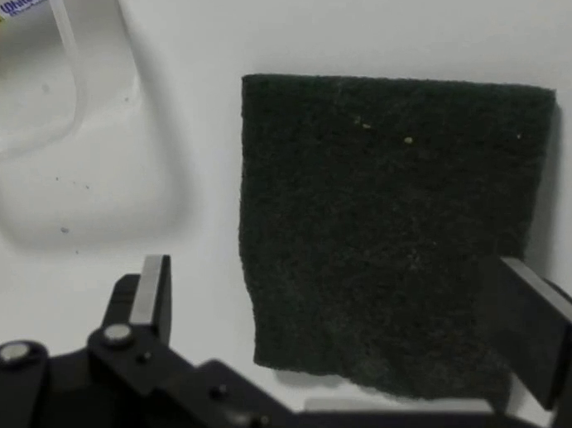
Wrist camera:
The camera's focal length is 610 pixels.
Which way, left or right, is the wrong direction to pan the camera to centre the black fabric located at x=394, y=163? left
When the black fabric located at x=394, y=163 is dragged toward the photo's centre, which side of it trails, left or right? right
